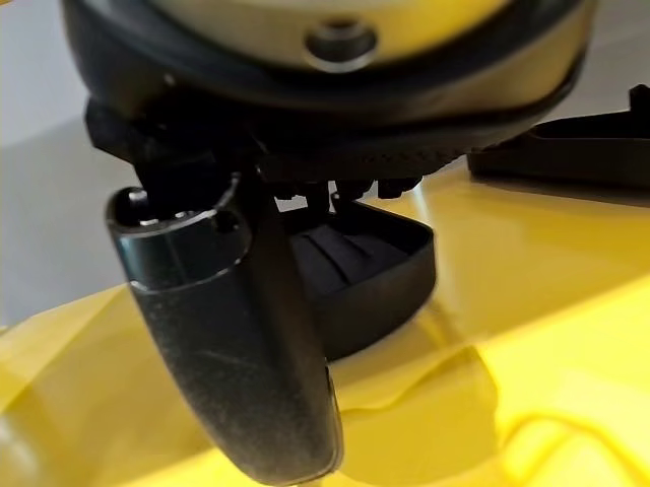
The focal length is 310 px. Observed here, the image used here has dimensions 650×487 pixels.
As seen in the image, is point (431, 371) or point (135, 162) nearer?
point (135, 162)

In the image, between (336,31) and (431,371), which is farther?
(431,371)

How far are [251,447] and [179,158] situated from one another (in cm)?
6.3

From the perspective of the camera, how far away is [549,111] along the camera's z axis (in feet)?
0.20

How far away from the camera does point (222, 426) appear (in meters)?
0.07

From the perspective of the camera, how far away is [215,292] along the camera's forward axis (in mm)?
53

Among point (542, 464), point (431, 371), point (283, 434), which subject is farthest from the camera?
point (431, 371)

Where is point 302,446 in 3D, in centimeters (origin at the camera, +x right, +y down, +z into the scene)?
(-0.5, 4.5, 7.1)

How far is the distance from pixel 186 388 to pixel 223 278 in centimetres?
2.7

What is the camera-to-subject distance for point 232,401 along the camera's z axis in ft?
0.21

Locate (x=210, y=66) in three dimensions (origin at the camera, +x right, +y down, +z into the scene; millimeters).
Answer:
(-17, -28, 46)

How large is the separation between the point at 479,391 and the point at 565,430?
2.9 centimetres

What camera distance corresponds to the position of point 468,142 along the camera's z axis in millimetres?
61

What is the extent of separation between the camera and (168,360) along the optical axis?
61mm

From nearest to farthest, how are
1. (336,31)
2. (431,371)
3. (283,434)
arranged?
(336,31), (283,434), (431,371)

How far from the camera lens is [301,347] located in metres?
0.07

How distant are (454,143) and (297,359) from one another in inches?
2.16

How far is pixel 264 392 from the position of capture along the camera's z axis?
0.06 meters

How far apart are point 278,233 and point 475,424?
0.357ft

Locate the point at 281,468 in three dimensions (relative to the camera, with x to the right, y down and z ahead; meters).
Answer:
(-0.010, 0.051, 0.073)

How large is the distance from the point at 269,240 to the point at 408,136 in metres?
0.03

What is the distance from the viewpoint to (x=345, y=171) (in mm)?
69
